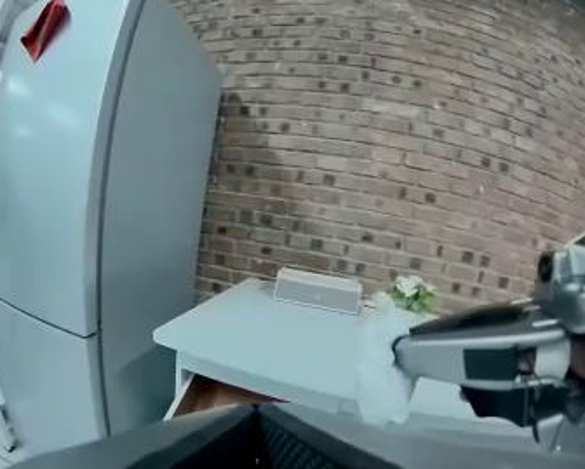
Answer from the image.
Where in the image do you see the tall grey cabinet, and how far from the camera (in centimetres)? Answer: x=87, y=203, 38 centimeters
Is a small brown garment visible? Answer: no
